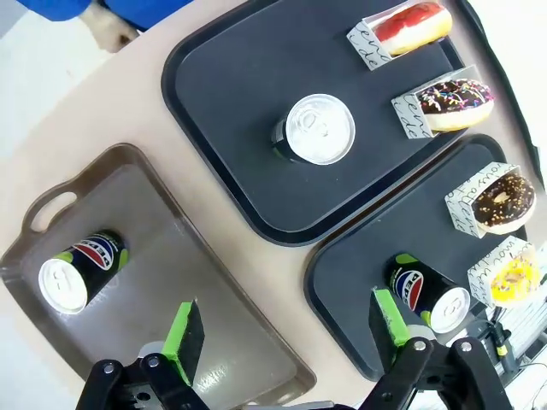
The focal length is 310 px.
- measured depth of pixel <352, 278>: 0.364 m
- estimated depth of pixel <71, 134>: 0.298 m
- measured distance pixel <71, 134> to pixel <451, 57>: 0.478 m
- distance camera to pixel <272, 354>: 0.374 m
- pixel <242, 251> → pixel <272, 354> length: 0.150 m
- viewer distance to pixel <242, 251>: 0.344 m
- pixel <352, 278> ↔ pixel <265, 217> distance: 0.132 m
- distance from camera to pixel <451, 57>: 0.320 m
